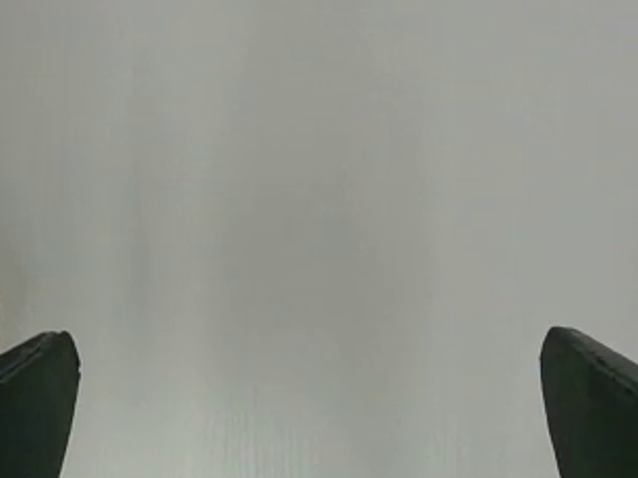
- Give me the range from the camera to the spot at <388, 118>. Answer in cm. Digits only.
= 46
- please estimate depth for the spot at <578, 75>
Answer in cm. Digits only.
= 54
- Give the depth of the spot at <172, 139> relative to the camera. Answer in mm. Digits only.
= 401
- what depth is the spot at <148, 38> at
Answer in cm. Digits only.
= 40
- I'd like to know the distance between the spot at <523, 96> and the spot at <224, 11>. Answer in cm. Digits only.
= 20
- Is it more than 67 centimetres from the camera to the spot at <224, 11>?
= no
